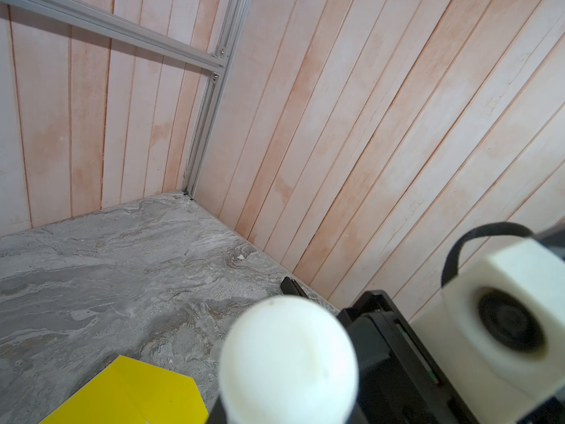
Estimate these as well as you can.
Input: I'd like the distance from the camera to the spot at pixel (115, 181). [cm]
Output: 62.4 cm
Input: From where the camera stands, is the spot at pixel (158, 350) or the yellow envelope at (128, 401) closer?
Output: the yellow envelope at (128, 401)
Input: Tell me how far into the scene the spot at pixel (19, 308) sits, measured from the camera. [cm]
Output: 37.5 cm
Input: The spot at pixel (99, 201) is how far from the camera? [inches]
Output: 24.1 in
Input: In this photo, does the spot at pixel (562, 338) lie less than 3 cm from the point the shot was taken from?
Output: no
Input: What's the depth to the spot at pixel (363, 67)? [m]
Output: 0.605 m
